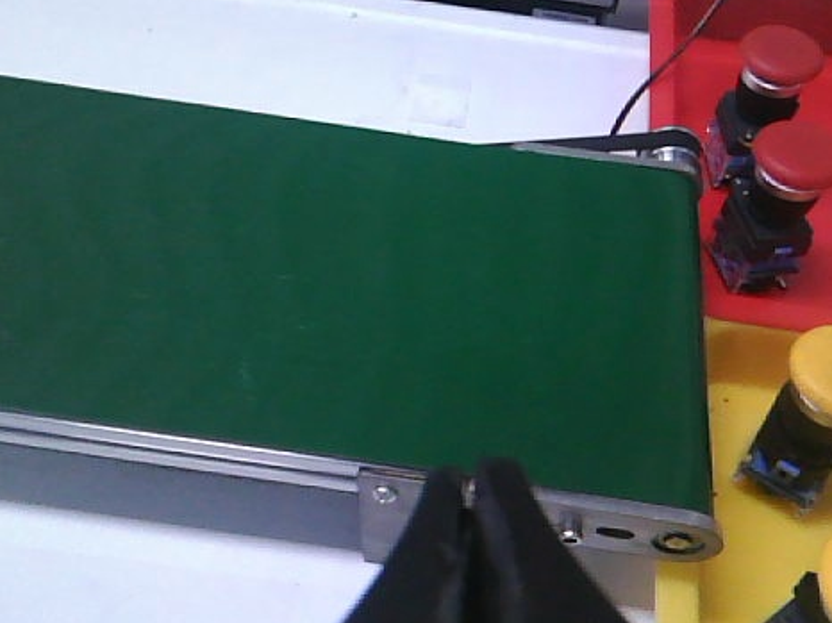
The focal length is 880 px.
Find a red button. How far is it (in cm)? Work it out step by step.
Pixel: (779, 54)
Opposite edges: (743, 56), (822, 56)
Apparent span = 822 - 743 = 79 px
Actual span ≈ 3.4 cm
Depth = focal length · actual span / apparent span = 880 · 3.4 / 79 = 37.9 cm
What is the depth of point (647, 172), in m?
0.356
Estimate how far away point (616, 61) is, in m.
0.513
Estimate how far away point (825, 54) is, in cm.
51.8
